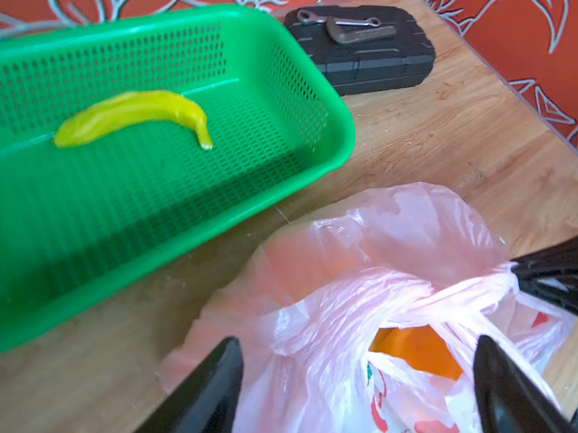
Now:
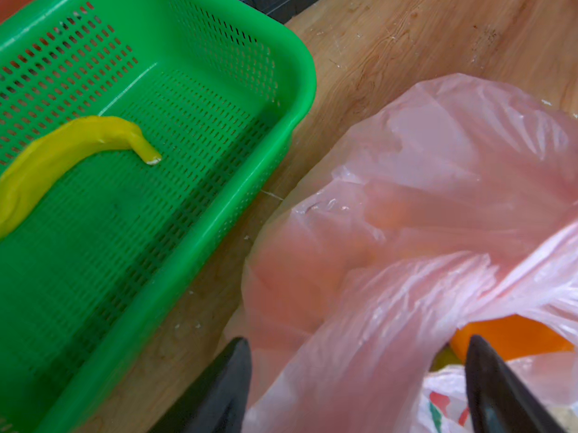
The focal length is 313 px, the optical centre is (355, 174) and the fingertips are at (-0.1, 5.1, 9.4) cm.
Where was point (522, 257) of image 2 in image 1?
[448, 286]
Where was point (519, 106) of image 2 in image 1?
[473, 219]
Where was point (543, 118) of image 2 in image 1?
[484, 230]
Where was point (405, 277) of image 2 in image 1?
[385, 273]
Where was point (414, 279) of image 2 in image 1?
[389, 276]
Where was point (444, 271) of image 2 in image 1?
[406, 279]
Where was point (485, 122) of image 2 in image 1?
[453, 219]
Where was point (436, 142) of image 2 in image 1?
[420, 218]
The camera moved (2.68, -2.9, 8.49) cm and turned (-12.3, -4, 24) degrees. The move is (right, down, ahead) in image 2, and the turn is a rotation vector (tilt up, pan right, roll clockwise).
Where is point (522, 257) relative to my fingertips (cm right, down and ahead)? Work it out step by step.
In image 1: (448, 286)
Lens distortion: small, but non-square pixels can throw off triangulation
Depth by eye ≈ 10.6 cm
Right of the camera = (x - centre x) · depth / focal length = (522 - 355) · 10.6 / 313 = 5.7 cm
Down from the camera = (y - centre y) · depth / focal length = (257 - 174) · 10.6 / 313 = 2.8 cm
From the fingertips = (right, down, depth) - fingertips = (5.7, 2.8, 10.6) - (-0.1, 5.1, 9.4) = (5.8, -2.3, 1.2) cm
Between the fingers? no
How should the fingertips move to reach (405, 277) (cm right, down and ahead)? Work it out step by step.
In image 1: (385, 273)
Lens distortion: small
Without the rotation = (385, 273) rotated by (12.3, 4, -24) degrees = (428, 181)
Parallax in y = 181 - 277 = -96 px
Pixels from centre = 181 - 174 = 7 px
Depth = (focal length · move down - pixels from centre · move ahead) / parallax = (313 · (-2.9) - 7 · 8.49) / (-96) = (-907.7 - 59.43) / (-96) = -967.13 / (-96) = 10.1 cm
Right of the camera ≈ 1.6 cm
Down from the camera ≈ 3.1 cm
From the fingertips = (right, down, depth) - fingertips = (1.6, 3.1, 10.1) - (-0.1, 5.1, 9.4) = (1.7, -2.0, 0.7) cm
Between the fingers? maybe
